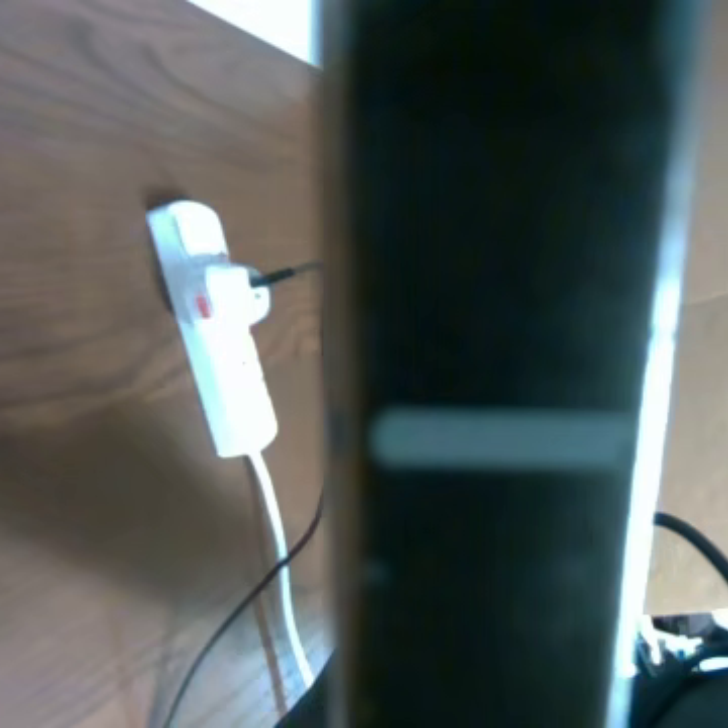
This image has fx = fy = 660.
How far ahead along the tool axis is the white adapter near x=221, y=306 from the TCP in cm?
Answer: 39.7 centimetres forward.
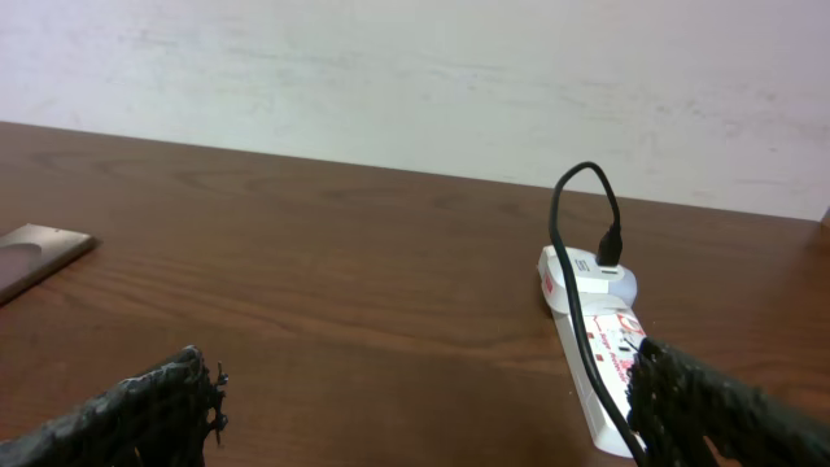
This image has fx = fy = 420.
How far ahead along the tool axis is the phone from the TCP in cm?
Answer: 26.2 centimetres forward.
